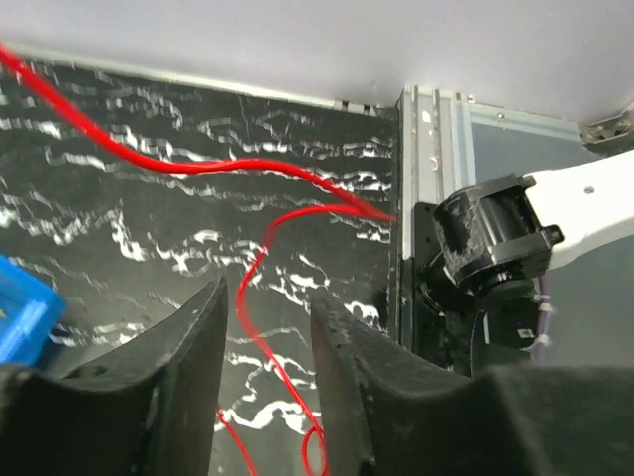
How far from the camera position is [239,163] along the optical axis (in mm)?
489

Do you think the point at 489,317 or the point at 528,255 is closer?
the point at 528,255

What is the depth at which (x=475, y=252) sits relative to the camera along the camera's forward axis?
32.7cm

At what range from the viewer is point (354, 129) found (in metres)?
0.55

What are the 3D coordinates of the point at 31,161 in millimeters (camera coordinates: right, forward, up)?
(-317, 443, 86)

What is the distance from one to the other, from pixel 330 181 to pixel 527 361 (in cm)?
27.1

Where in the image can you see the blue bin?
(9,298)

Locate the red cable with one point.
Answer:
(158, 165)

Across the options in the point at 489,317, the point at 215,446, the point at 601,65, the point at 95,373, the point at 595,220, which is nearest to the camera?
the point at 95,373

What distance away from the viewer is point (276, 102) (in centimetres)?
54.8

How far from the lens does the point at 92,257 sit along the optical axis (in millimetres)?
404

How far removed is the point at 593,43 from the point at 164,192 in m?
0.52

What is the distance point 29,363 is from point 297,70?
0.46 metres

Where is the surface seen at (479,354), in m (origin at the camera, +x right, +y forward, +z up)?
(0.154, 0.423, -0.111)

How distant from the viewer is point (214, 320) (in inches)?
4.73

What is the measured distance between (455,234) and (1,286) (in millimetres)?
368

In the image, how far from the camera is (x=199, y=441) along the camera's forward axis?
0.10 meters

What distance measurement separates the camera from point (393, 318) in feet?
1.42

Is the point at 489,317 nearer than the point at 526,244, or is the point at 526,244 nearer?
the point at 526,244
